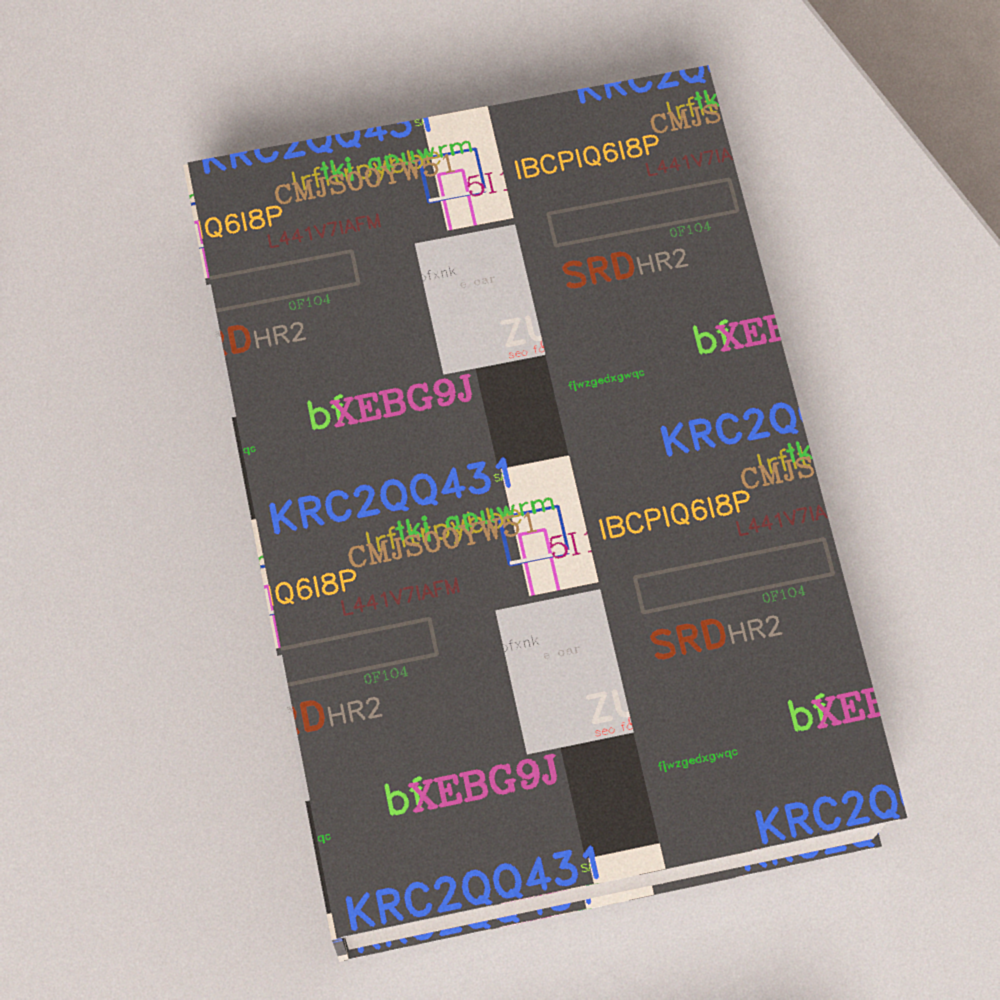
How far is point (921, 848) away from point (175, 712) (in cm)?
16.4

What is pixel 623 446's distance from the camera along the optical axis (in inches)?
21.03

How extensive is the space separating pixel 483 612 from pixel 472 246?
82 millimetres

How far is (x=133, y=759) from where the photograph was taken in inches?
21.52

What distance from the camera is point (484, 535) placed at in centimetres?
52.8

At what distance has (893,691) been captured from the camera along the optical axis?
0.55 m

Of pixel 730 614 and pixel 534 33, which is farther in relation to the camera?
pixel 534 33

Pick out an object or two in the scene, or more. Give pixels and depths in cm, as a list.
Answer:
- book [535, 513]: 52.9 cm

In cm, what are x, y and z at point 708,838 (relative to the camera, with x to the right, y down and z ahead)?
(4.2, 6.8, 50.9)

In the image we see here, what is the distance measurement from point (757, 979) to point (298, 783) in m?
0.11

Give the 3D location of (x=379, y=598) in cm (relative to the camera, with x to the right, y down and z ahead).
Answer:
(-2.5, 2.0, 52.3)

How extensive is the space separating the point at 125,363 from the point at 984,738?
0.21m

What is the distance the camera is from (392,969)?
1.751 feet

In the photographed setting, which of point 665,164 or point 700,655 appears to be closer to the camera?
point 700,655

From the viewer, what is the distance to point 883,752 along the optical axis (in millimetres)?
515

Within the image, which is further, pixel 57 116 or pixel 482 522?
pixel 57 116

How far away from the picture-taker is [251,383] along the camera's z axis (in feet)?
1.76

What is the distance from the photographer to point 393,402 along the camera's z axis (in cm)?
53.7
